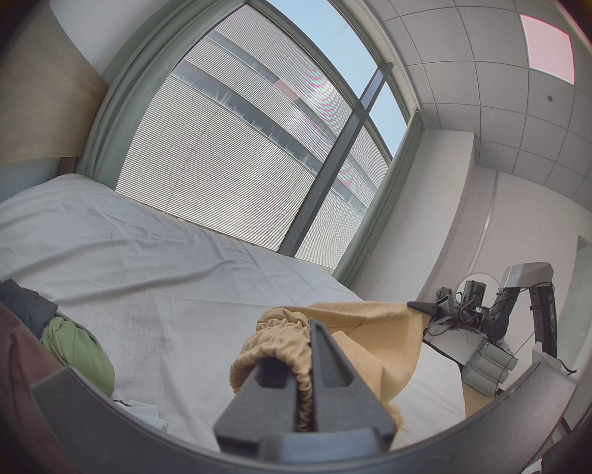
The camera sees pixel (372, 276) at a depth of 1.9 m.
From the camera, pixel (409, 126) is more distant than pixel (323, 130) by 0.4 m.
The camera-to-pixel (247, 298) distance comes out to 0.5 m.
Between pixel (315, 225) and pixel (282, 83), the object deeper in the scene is pixel (315, 225).
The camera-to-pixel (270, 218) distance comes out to 1.4 m.
